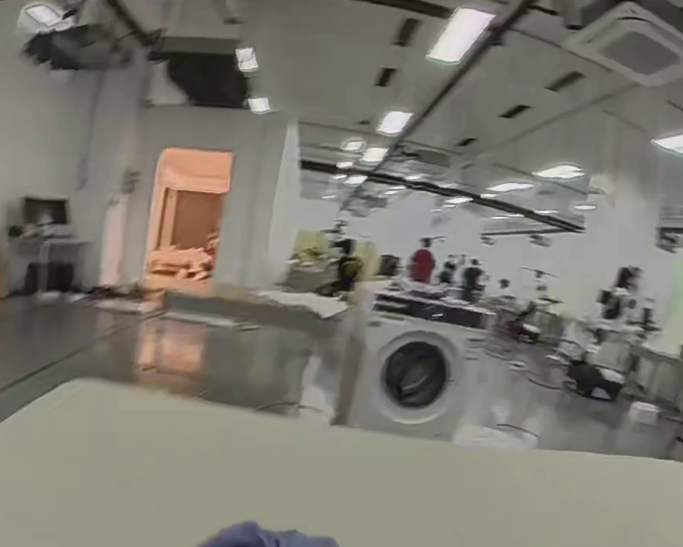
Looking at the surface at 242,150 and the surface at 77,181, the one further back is the surface at 242,150.
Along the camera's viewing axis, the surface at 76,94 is 5.69 metres out.
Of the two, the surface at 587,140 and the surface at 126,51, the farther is the surface at 587,140.
